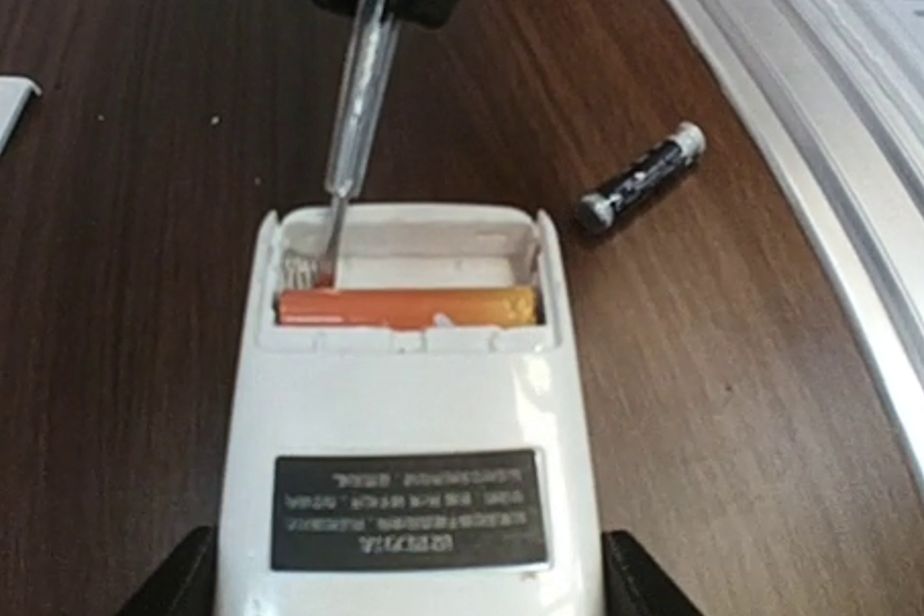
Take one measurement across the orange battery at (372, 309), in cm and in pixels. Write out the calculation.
True size ≈ 4.3 cm
Edge pixels: (278, 311), (537, 306)
Size in pixels = √((537 - 278)² + (311 - 306)²) = 259 px
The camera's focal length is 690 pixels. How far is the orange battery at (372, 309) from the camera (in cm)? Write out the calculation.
Distance from the camera = focal length × true size / size in pixels = 690 × 4.3 / 259 = 11.5 cm
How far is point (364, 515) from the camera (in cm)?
8.5
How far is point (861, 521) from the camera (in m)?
0.114
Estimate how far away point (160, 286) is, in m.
0.167
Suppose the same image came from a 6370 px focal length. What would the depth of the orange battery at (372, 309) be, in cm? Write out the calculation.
Distance from the camera = focal length × true size / size in pixels = 6370 × 4.3 / 259 = 105.8 cm
